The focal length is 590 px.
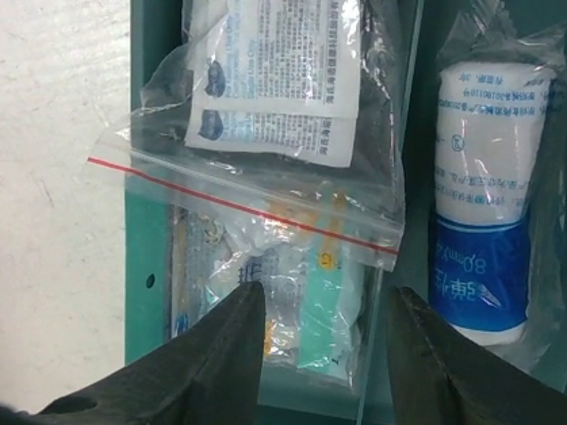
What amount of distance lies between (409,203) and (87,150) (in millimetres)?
114

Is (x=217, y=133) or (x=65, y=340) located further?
(x=65, y=340)

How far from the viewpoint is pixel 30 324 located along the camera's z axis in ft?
0.795

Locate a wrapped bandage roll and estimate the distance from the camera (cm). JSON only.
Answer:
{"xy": [483, 211], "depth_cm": 15.9}

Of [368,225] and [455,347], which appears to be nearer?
[455,347]

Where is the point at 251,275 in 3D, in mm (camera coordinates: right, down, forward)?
(-10, 21, 197)

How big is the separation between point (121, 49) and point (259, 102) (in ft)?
0.185

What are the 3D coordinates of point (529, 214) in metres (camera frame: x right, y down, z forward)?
(0.073, 0.001, 0.167)

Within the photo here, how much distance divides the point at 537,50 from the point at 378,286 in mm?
85

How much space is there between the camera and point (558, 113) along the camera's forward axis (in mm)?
164

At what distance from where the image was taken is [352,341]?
0.197 m

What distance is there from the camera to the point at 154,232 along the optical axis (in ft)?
0.597

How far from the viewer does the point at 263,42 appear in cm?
17.0

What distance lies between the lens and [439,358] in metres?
0.090

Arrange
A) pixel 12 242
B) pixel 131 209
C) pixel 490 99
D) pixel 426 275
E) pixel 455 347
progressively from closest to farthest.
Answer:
1. pixel 455 347
2. pixel 490 99
3. pixel 131 209
4. pixel 426 275
5. pixel 12 242

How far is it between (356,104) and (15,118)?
0.123 metres

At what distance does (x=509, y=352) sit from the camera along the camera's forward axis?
0.173 m

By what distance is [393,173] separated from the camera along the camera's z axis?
16.6 cm
